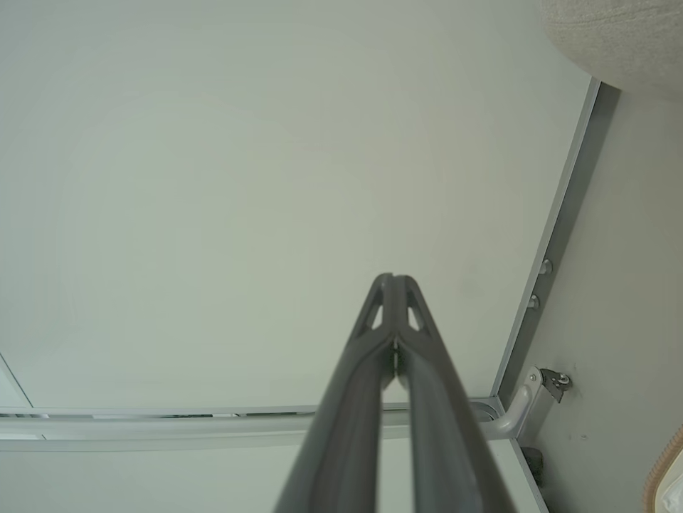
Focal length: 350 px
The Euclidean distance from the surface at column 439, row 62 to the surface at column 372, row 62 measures 106 millimetres.
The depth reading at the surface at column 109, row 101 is 571 millimetres.
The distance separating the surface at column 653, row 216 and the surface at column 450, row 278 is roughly 366 millimetres.
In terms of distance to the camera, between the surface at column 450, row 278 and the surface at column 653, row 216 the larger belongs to the surface at column 450, row 278.
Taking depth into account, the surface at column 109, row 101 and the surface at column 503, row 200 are 683 millimetres apart.
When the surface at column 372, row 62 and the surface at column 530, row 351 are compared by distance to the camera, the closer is the surface at column 372, row 62.
